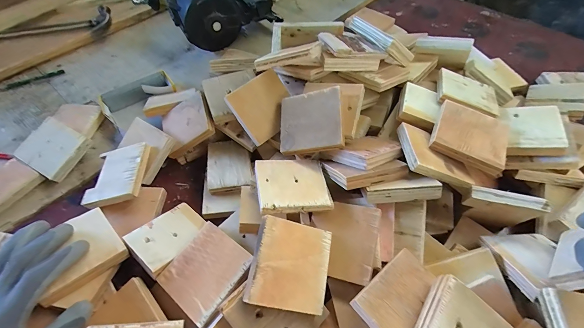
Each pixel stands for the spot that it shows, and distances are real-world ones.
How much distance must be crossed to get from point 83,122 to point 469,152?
608 mm

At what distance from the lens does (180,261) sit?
0.34 m

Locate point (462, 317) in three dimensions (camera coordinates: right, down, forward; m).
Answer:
(0.159, 0.143, 0.260)

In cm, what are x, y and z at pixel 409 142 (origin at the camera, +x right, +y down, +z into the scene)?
(15.7, -2.9, 37.3)

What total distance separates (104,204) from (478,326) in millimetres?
467

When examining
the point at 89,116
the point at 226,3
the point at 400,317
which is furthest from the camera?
the point at 226,3

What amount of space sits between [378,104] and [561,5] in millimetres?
1781

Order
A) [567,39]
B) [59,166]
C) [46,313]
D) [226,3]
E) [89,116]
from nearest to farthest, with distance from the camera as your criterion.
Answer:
1. [46,313]
2. [59,166]
3. [89,116]
4. [226,3]
5. [567,39]

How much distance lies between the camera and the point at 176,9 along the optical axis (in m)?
0.57

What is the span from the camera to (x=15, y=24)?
0.58 metres

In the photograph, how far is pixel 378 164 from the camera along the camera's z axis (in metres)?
0.36

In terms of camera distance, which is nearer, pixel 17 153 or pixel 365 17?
pixel 17 153

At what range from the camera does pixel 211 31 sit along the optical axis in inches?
23.60

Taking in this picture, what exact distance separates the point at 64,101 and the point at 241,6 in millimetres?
399

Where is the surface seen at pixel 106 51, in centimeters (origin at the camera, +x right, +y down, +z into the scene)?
(-41.3, -25.0, 62.0)

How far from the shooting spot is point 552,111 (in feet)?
1.30

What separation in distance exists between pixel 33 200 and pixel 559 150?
2.439 feet

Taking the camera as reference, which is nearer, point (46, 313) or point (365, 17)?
point (46, 313)

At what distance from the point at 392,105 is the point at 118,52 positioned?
0.58 meters

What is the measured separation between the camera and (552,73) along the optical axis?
0.57 meters

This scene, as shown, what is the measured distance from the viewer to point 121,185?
390 mm

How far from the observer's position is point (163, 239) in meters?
0.36

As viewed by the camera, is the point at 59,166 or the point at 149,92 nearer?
the point at 59,166
